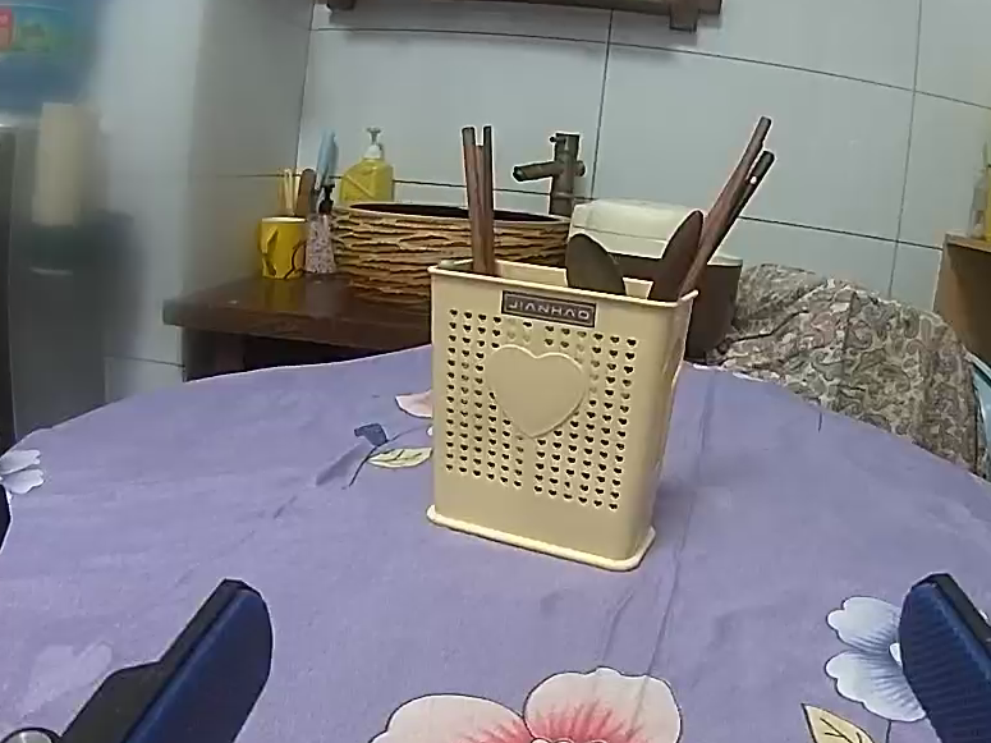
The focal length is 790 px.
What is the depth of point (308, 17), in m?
1.38
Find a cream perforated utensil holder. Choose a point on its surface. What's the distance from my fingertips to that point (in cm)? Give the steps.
Where the fingertips would meet: pixel (591, 576), depth ≈ 12.9 cm
Cream perforated utensil holder: pixel (554, 417), depth ≈ 42.7 cm
Forward = object depth − fingertip depth = 42.7 − 12.9 = 29.8 cm
Right of the fingertips ≈ -1.8 cm
Down from the fingertips ≈ -0.5 cm
Distance = √(forward² + right² + down²) = √(29.8² + (-1.8)² + (-0.5)²) = 29.9 cm
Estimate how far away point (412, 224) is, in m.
1.04
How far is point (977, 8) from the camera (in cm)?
131.1
